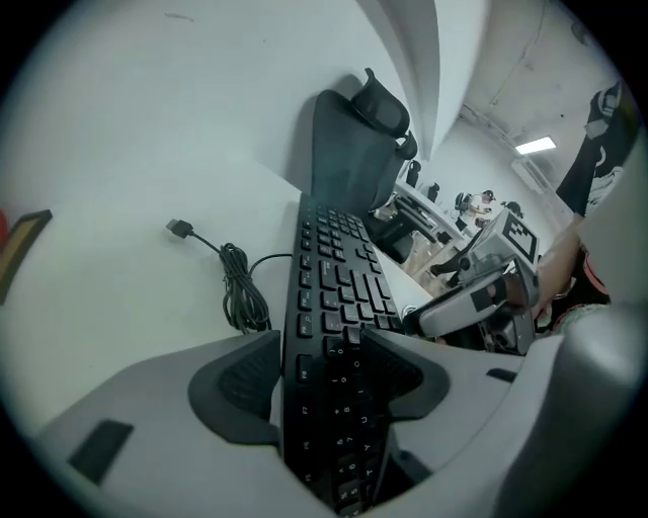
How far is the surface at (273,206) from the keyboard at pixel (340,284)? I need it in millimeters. 176 mm
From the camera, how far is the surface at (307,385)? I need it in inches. 3 in
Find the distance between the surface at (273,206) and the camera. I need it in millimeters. 240 mm
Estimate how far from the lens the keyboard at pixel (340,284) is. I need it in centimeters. 14 cm
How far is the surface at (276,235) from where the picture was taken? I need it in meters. 0.20 m
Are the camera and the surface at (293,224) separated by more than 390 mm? no
